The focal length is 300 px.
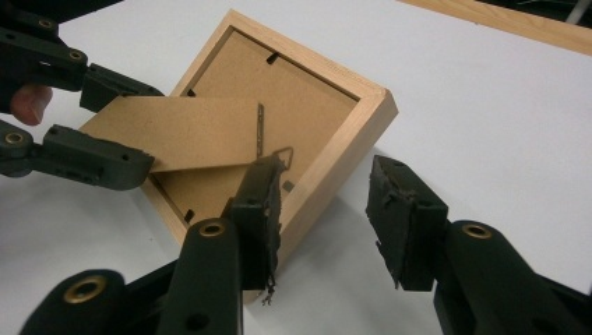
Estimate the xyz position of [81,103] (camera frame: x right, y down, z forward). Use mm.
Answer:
(-110, -33, 156)

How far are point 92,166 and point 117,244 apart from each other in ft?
0.26

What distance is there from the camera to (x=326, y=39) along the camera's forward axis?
31.7 centimetres

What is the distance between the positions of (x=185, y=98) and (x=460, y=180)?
0.569 ft

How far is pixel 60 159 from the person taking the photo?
0.403ft

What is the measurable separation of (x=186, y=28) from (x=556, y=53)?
1.245 feet

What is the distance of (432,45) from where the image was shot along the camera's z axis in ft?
0.97

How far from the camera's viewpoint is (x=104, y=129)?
0.15 meters

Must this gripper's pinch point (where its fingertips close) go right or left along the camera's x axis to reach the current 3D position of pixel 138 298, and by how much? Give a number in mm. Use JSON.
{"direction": "left", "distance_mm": 42}

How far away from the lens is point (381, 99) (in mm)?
136

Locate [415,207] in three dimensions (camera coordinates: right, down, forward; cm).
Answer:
(2.9, 1.0, 7.3)

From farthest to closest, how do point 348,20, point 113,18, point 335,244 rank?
point 113,18
point 348,20
point 335,244

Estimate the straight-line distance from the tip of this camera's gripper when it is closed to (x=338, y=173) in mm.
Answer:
31

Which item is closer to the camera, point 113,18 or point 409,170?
point 409,170

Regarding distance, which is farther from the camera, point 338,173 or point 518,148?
point 518,148

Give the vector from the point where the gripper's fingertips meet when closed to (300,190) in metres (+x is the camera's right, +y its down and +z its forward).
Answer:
(-0.006, 0.004, 0.023)

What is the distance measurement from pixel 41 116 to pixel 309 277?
163mm

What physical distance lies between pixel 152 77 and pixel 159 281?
280mm

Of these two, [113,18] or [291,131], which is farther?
[113,18]

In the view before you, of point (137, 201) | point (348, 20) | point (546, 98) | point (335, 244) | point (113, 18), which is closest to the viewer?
point (335, 244)

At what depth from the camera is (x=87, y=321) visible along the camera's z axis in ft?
0.16

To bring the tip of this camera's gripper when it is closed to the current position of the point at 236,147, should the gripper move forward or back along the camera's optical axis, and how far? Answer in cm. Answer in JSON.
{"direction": "forward", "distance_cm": 4.1}

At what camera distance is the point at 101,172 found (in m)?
0.13

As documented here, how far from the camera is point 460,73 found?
264mm

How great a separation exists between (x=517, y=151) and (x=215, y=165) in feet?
0.66

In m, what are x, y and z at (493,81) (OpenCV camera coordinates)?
(0.167, -0.072, 0.254)

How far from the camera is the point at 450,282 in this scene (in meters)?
0.07
